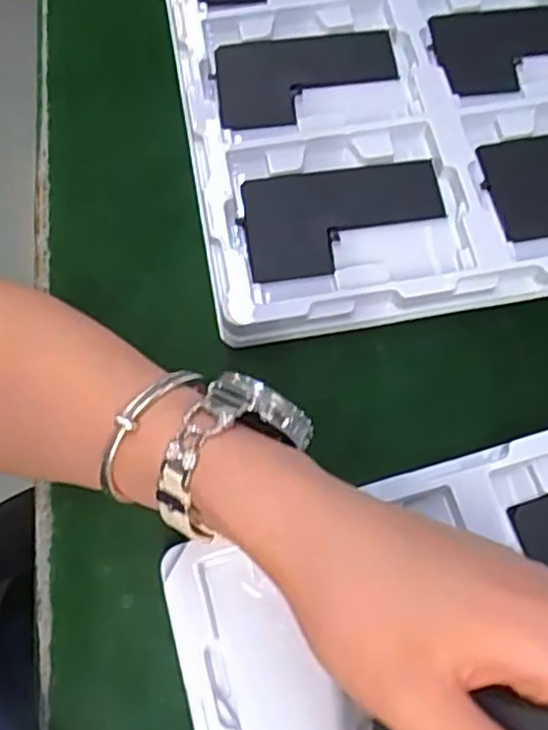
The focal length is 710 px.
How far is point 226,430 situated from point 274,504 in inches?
1.28

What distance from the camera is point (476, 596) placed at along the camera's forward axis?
0.701 feet

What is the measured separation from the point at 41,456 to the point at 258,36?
0.913 ft

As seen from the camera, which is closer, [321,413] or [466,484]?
[466,484]

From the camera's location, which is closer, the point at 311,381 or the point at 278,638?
the point at 278,638

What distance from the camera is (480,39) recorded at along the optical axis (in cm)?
41.7

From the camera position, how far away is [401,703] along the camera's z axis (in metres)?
0.21

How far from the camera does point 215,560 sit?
0.31 metres

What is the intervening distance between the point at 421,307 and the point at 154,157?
0.18 m

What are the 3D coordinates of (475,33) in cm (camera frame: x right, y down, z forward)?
(12.1, -19.9, 42.1)

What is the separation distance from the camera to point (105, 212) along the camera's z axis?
15.74 inches

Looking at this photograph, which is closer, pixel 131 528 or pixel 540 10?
pixel 131 528

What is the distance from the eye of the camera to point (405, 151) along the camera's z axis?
0.39m

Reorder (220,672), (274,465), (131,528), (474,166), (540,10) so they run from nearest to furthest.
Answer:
(274,465) → (220,672) → (131,528) → (474,166) → (540,10)

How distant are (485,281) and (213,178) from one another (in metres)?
0.15

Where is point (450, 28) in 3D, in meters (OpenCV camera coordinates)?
(0.107, -0.204, 0.423)

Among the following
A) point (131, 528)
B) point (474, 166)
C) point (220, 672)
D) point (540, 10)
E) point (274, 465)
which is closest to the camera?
point (274, 465)

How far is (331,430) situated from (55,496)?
13.4 cm

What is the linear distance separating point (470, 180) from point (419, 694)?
0.27m

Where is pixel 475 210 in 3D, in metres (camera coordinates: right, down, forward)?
(0.106, -0.082, 0.373)

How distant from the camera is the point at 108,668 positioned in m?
0.32

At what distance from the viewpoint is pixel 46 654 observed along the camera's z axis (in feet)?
1.04

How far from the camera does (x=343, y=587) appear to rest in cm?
22.3
